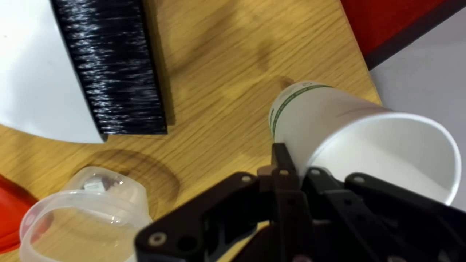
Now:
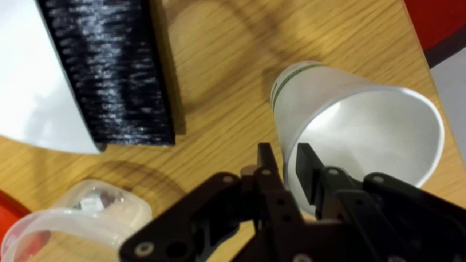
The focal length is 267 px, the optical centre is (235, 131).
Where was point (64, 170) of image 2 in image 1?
[68, 159]
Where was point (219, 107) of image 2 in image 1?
[203, 101]
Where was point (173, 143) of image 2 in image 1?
[165, 132]
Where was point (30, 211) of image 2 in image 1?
[34, 197]
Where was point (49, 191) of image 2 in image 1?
[53, 178]
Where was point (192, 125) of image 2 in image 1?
[180, 116]
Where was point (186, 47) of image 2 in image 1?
[174, 52]
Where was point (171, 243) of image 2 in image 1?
on the gripper
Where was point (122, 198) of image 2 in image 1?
[121, 182]
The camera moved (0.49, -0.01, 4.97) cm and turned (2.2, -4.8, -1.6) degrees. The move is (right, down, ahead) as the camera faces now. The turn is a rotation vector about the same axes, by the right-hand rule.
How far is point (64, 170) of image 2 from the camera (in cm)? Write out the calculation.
Same point in image 1: (68, 159)
Lens distortion: small
With the camera's turn undone = (68, 159) rotated by (-2.2, 4.8, 1.6) degrees = (96, 164)
Parallax in x = 96 - 64 = 32 px
Pixels from centre = 96 - 235 = -139 px
Depth = (focal length × move right - pixels from centre × move ahead) / parallax = (267 × 0.49 - (-139) × 4.97) / 32 = (130.83 - (-690.83)) / 32 = 821.66 / 32 = 25.7 cm
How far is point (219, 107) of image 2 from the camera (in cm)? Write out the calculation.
Same point in image 1: (203, 101)
Lens distortion: small
With the camera's turn undone = (203, 101) rotated by (-2.2, 4.8, 1.6) degrees = (226, 111)
Parallax in x = 226 - 219 = 7 px, too small to triangulate
Depth ≈ 23.8 cm
